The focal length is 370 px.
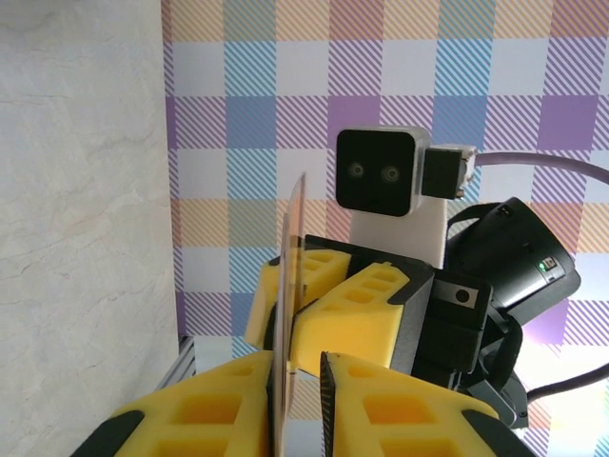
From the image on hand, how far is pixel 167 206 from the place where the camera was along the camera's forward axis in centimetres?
58.8

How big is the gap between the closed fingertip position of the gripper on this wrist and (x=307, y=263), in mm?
71

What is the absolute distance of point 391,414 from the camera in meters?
0.070

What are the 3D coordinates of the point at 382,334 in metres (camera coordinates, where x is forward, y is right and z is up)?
(0.120, 0.027, -0.034)

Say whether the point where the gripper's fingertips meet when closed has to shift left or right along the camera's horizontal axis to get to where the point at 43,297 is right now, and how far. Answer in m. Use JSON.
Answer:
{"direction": "left", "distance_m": 0.221}

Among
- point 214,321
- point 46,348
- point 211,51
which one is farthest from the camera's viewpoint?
point 214,321

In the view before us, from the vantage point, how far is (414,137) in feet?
0.555

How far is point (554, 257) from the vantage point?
8.59 inches

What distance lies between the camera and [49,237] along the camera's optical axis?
0.325m

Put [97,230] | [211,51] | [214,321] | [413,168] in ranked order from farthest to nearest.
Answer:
[214,321] → [211,51] → [97,230] → [413,168]

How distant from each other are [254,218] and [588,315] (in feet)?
2.121

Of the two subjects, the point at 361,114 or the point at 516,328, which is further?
the point at 361,114

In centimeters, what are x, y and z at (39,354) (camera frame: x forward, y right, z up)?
(31.6, -22.2, -10.7)

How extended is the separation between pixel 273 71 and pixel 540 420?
84.7 cm

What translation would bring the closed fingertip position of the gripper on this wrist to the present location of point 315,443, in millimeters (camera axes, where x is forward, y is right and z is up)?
(633, 31, -382)

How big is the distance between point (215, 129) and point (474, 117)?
44.3 cm

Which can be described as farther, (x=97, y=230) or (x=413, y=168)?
(x=97, y=230)

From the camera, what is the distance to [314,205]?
2.200 feet

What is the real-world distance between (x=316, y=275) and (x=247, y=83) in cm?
56.1

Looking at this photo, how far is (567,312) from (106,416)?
770 millimetres

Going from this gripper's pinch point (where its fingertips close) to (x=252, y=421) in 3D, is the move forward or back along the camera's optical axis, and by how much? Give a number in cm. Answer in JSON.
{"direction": "back", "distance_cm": 3.3}

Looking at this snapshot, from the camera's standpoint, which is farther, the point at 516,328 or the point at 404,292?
the point at 516,328

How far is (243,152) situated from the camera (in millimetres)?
656

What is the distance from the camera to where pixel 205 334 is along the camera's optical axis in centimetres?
72.1

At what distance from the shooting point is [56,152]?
0.332 meters

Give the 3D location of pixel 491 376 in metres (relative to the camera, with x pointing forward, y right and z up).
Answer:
(0.251, 0.130, -0.099)

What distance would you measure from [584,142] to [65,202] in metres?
0.774
